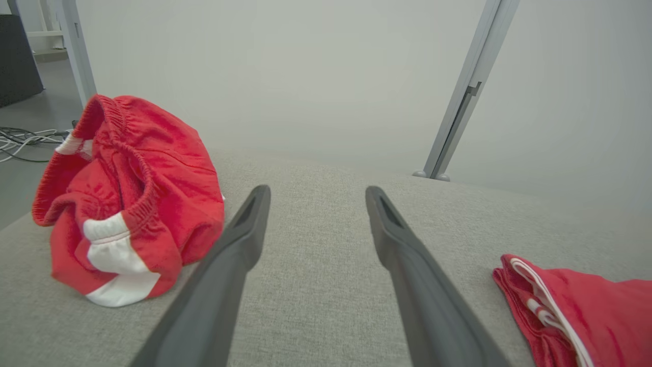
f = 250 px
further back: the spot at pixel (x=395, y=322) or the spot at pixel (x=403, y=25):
the spot at pixel (x=403, y=25)
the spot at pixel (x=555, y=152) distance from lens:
65.6 cm
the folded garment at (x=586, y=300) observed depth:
19.3 cm
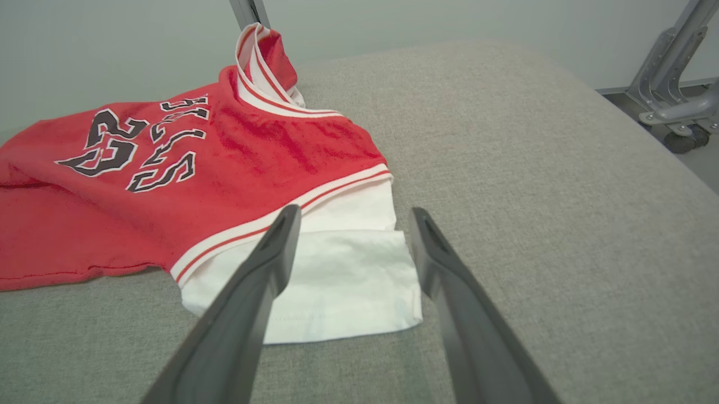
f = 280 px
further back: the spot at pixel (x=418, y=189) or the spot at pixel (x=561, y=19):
the spot at pixel (x=561, y=19)
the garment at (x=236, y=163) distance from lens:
22.1 cm
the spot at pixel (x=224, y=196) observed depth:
20.4 cm
